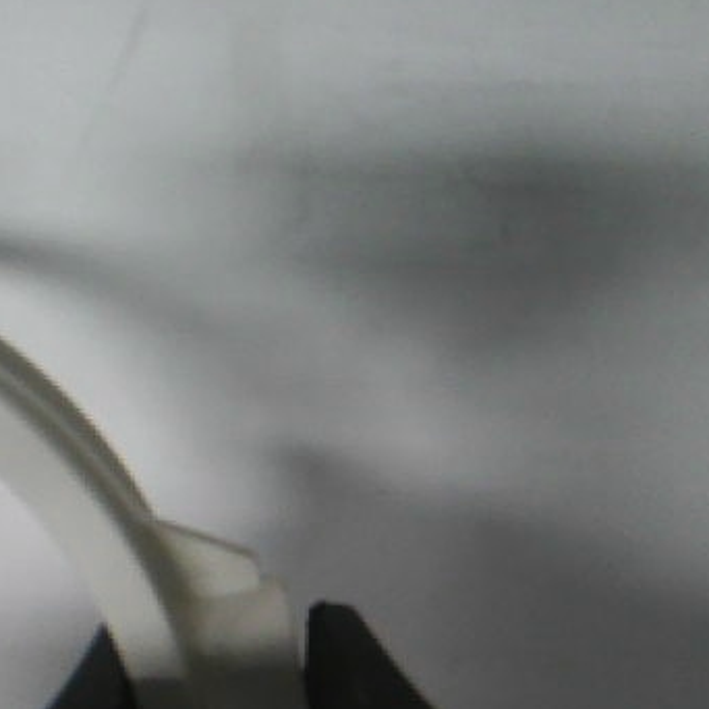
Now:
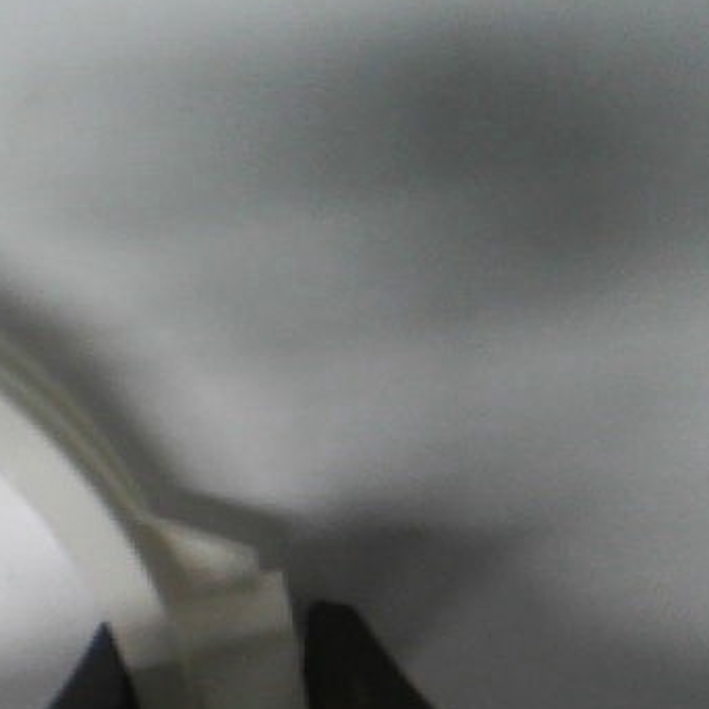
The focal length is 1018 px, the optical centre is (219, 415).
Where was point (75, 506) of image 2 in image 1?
moved
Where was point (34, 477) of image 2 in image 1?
moved
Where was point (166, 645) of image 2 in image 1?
moved
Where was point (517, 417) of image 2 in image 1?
out of view
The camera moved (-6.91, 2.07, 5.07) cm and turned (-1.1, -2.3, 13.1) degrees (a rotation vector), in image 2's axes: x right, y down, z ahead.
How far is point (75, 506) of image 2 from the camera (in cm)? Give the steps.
In image 1: it moved, so can't triangulate
Depth by eye: about 10.0 cm
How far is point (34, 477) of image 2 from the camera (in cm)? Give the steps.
In image 1: it moved, so can't triangulate
Depth by eye: about 10.0 cm
